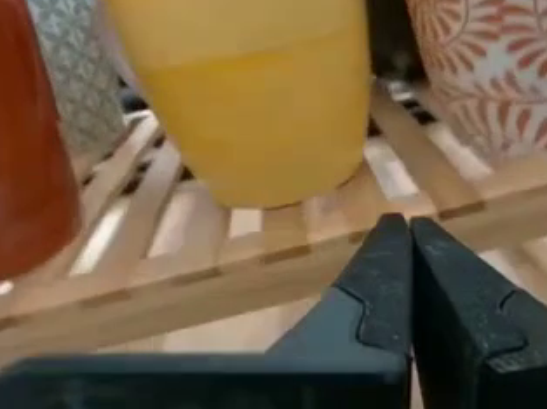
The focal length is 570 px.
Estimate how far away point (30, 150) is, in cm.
19.2
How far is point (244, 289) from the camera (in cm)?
17.4
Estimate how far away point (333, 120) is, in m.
0.192
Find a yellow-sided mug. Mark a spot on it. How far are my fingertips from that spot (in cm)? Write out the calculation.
Where the fingertips would meet: pixel (404, 241), depth: about 10.9 cm
Yellow-sided mug: pixel (255, 20), depth: about 16.4 cm
Forward = object depth - fingertip depth = 16.4 - 10.9 = 5.5 cm
Right of the fingertips: about -3.8 cm
Down from the fingertips: about -5.5 cm
Distance = sqrt(forward^2 + right^2 + down^2) = sqrt(5.5^2 + (-3.8)^2 + (-5.5)^2) = 8.7 cm
